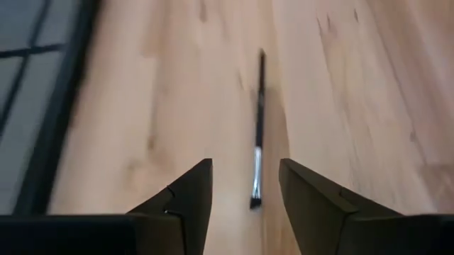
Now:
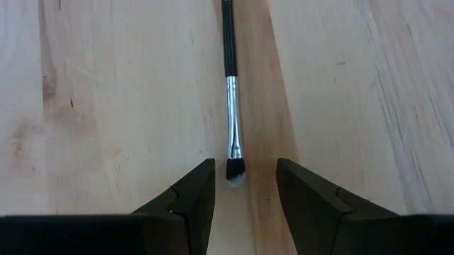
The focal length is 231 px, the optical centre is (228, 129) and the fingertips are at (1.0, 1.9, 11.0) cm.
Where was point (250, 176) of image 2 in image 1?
[264, 211]
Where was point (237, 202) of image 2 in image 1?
[254, 225]
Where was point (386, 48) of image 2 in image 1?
[354, 141]
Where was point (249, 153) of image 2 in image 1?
[265, 197]
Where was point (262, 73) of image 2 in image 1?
[277, 149]
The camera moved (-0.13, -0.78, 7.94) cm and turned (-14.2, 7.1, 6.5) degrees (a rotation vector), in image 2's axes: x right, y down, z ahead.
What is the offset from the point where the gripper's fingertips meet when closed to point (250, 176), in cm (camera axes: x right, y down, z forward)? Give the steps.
Match in image 1: (264, 211)
Lens distortion: small
Without the rotation = (264, 211) rotated by (14.2, -7.1, -6.5) degrees = (239, 147)
Disparity in y = 147 - 176 = -29 px
Pixels from centre = 147 - 129 = 18 px
Depth = (focal length * move down - pixels from centre * move ahead) / disparity = (231 * (-0.78) - 18 * 7.94) / (-29) = (-180.18 - 142.92) / (-29) = -323.1 / (-29) = 11.1 cm
Right of the camera = (x - centre x) * depth / focal length = (250 - 228) * 11.1 / 231 = 1.1 cm
Down from the camera = (y - centre y) * depth / focal length = (176 - 129) * 11.1 / 231 = 2.3 cm
From the fingertips = (right, down, depth) - fingertips = (1.1, 2.3, 11.1) - (1.0, 1.9, 11.0) = (0.1, 0.4, 0.1) cm
Would the fingertips close on that exact spot? yes
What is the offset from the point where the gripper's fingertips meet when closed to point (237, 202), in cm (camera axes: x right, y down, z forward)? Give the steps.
Match in image 1: (254, 225)
Lens distortion: small
Without the rotation = (254, 225) rotated by (14.2, -7.1, -6.5) degrees = (231, 161)
Disparity in y = 161 - 202 = -41 px
Pixels from centre = 161 - 129 = 32 px
Depth = (focal length * move down - pixels from centre * move ahead) / disparity = (231 * (-0.78) - 32 * 7.94) / (-41) = (-180.18 - 254.08) / (-41) = -434.26 / (-41) = 10.6 cm
Right of the camera = (x - centre x) * depth / focal length = (237 - 228) * 10.6 / 231 = 0.4 cm
Down from the camera = (y - centre y) * depth / focal length = (202 - 129) * 10.6 / 231 = 3.3 cm
From the fingertips = (right, down, depth) - fingertips = (0.4, 3.3, 10.6) - (1.0, 1.9, 11.0) = (-0.6, 1.4, -0.4) cm
Would the fingertips close on that exact spot? maybe
